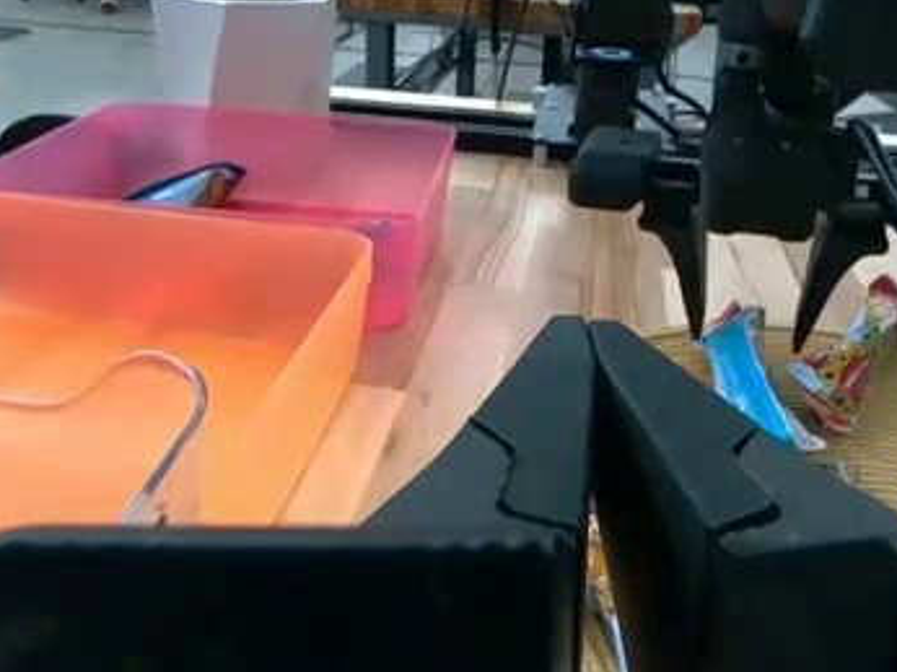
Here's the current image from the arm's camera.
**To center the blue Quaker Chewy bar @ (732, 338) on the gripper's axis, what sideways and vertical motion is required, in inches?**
right by 3.6 inches, down by 5.5 inches

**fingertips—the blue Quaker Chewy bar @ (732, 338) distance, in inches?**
12.5 inches

